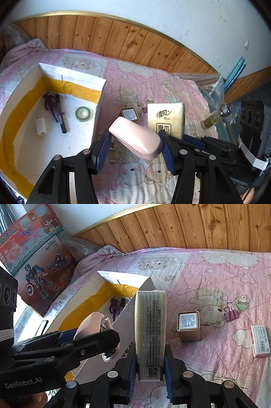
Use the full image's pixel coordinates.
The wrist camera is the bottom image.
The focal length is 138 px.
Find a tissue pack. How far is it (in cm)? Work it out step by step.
Pixel: (151, 330)
Edge pixels: (135, 335), (165, 335)
Apparent span = 165 - 135 = 30 px
Physical span ~ 2.4 cm
Distance = focal length * physical span / apparent span = 138 * 2.4 / 30 = 11.0 cm
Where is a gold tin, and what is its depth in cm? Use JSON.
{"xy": [188, 326], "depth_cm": 26.0}
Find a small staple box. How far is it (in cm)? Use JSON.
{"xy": [260, 341], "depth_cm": 20.7}
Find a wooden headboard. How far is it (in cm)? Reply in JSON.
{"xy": [216, 225], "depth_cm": 39.1}
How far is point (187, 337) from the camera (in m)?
0.28
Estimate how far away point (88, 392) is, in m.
0.07
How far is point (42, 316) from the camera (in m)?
0.66
